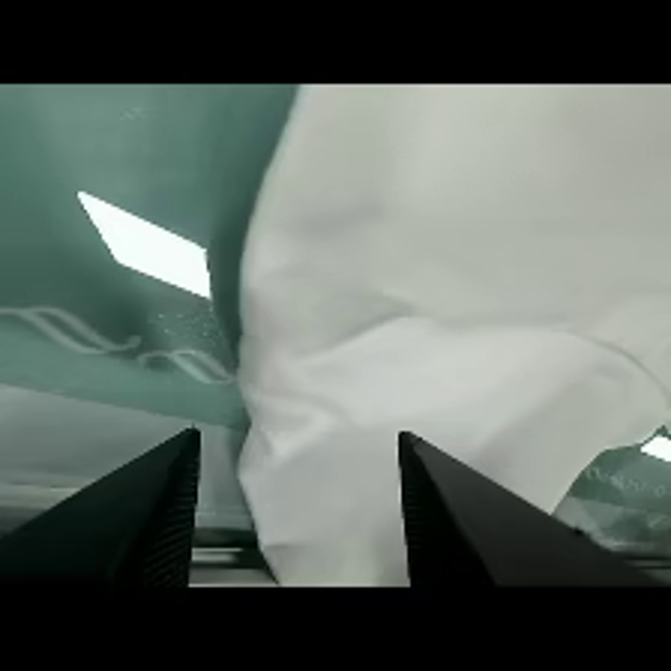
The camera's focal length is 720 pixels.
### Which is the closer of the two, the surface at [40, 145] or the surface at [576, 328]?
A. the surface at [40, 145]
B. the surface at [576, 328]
A.

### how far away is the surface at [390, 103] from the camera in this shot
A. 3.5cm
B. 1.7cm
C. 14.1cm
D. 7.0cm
C.

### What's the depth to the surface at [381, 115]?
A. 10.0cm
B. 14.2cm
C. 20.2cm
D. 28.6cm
B.

